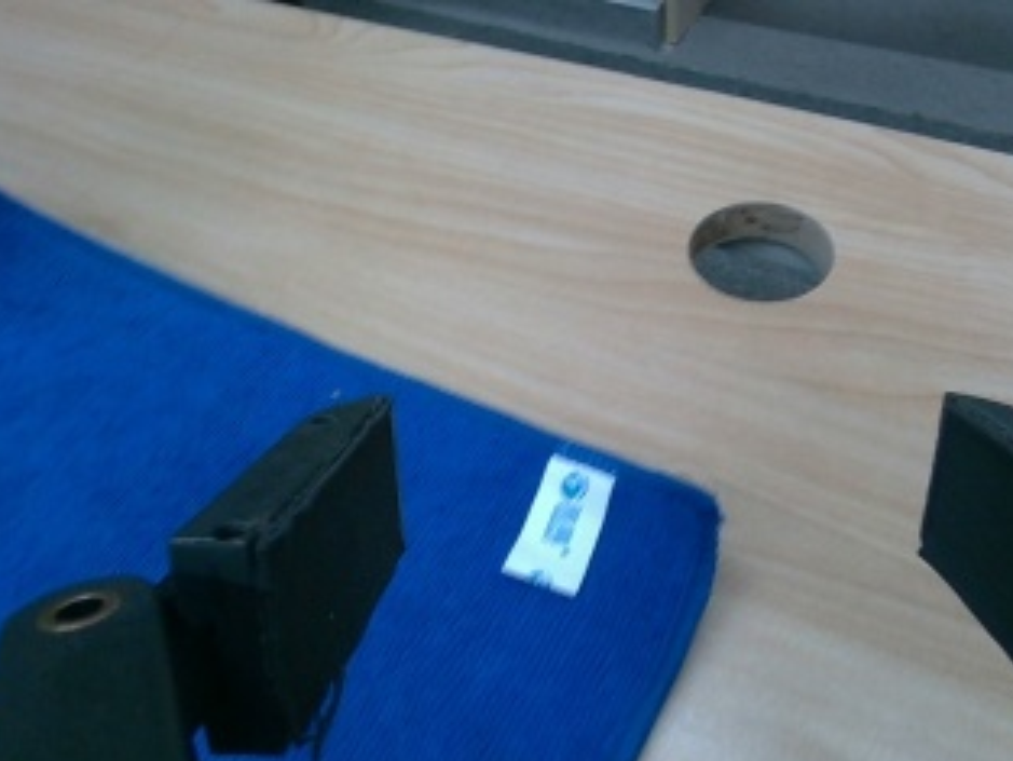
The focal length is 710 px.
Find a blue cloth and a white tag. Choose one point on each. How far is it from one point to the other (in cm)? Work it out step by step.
Blue cloth: at (111, 386), depth ≈ 22.8 cm
White tag: at (555, 545), depth ≈ 18.4 cm
Gap in the image plane ≈ 15.4 cm
Depth gap = 22.8 − 18.4 = 4.4 cm
Straight-line distance = √(gap in the image plane² + depth gap²) = √(15.4² + 4.4²) = 16.0 cm
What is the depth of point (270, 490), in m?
0.071
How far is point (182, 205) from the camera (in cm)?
28.5
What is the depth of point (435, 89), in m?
0.321
